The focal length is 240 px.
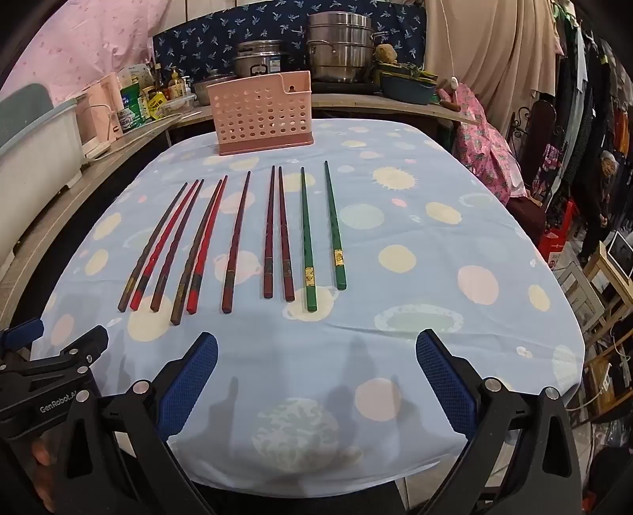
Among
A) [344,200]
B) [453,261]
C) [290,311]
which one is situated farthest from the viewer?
[344,200]

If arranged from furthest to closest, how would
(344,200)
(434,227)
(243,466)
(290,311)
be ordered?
(344,200) > (434,227) > (290,311) > (243,466)

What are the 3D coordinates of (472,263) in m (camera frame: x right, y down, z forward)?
(0.155, -0.003, 0.210)

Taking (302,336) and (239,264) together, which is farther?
(239,264)

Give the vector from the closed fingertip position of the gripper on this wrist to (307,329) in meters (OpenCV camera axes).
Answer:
(-0.009, 0.009, 0.044)

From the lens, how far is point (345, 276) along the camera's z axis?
0.666 feet

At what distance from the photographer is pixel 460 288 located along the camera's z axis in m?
0.192

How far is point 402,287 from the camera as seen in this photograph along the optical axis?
0.196 meters

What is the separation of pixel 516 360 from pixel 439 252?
12.8 centimetres

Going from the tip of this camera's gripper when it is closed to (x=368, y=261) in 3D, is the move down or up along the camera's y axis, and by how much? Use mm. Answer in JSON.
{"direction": "up", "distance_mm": 41}

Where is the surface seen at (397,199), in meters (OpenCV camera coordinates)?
(0.098, -0.082, 0.284)

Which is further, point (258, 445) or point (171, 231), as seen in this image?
point (171, 231)

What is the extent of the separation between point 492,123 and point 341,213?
139.8 centimetres

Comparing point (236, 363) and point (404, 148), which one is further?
point (404, 148)

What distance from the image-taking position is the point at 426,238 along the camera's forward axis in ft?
0.770

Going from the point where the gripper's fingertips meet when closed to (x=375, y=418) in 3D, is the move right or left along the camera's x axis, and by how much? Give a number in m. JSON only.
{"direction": "right", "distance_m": 0.034}

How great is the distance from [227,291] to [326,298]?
0.081 meters

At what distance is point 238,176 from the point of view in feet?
1.112

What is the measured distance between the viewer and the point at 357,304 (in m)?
0.187

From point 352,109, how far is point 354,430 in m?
0.824

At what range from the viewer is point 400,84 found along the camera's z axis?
2.178ft

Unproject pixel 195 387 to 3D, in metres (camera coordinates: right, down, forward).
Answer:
(-0.051, 0.050, 0.083)

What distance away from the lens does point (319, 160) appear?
0.365 metres

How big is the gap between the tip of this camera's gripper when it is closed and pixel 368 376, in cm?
5.1

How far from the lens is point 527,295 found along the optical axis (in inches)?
7.08

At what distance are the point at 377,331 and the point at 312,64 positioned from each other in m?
1.017

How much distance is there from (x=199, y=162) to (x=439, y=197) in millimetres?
418
